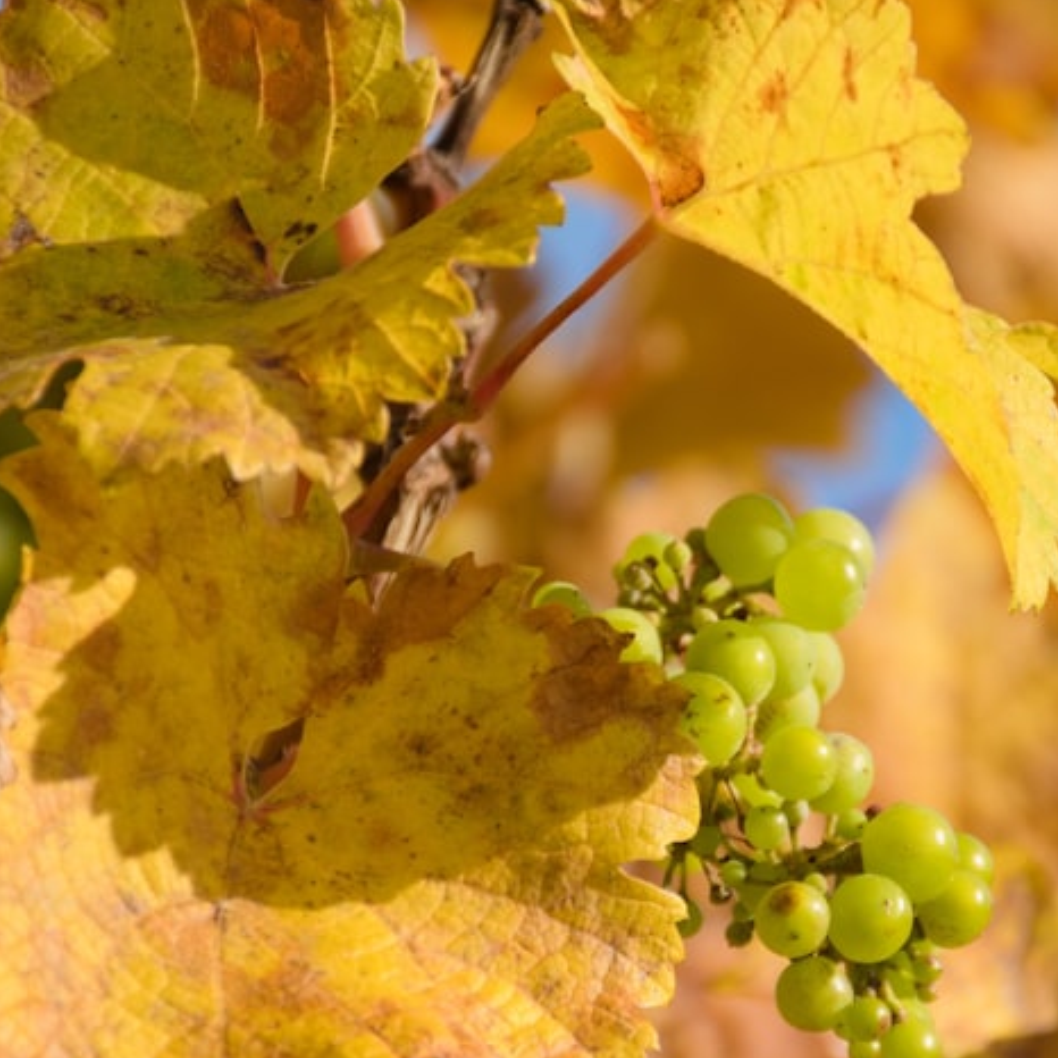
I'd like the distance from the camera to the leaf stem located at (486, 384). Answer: 43.6 cm
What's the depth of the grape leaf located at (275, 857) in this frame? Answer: 43.7 cm
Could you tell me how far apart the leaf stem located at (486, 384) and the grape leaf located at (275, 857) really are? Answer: 7.0 cm
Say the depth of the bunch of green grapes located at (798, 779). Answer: 44.9 cm
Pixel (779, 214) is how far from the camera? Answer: 44.4 cm
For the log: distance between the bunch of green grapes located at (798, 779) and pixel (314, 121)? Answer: 11.3 cm
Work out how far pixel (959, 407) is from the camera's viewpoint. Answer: 43.2 cm
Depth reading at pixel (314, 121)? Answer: 44.8 cm
